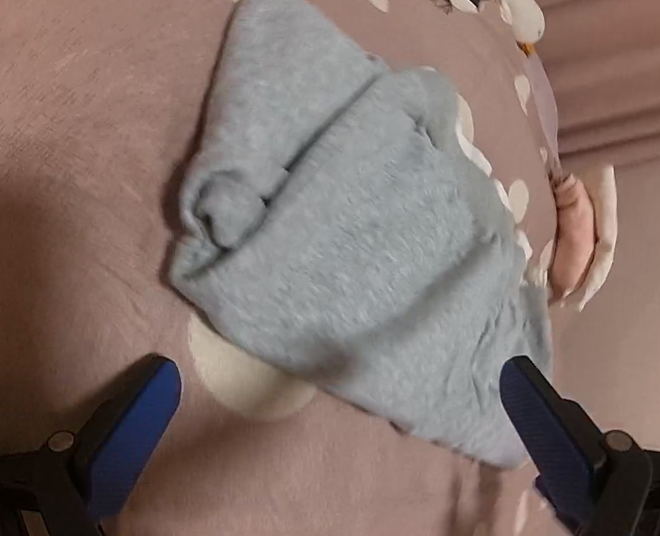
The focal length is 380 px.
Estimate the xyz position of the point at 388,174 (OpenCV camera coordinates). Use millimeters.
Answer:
(32, -52, 205)

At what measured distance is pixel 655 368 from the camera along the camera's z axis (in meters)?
0.871

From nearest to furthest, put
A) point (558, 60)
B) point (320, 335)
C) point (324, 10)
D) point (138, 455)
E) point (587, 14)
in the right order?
point (138, 455)
point (320, 335)
point (324, 10)
point (587, 14)
point (558, 60)

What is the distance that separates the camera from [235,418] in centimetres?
11.7

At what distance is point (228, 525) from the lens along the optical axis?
101mm

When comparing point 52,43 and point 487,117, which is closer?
point 52,43

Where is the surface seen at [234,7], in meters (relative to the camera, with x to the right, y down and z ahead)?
(-0.047, -0.122, 0.146)

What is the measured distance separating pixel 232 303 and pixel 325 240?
5.6cm

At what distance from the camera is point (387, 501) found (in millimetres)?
166

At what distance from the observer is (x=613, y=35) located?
2.740 feet

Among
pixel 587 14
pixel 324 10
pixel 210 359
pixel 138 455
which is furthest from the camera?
pixel 587 14

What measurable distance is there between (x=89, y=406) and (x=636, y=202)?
1.728 metres

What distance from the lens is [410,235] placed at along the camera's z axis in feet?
0.717

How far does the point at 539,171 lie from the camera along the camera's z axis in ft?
1.851

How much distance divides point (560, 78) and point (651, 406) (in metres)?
1.169

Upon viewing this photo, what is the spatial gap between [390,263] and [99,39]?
0.166 m

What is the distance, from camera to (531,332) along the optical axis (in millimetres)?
408

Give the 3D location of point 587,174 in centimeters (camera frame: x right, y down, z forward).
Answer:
(50.8, -18.1, 61.6)

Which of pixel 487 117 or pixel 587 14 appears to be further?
pixel 587 14

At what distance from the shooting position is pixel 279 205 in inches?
4.38

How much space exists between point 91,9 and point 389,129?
16.4 cm

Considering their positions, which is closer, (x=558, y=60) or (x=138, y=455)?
(x=138, y=455)

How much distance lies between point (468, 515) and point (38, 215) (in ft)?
1.080
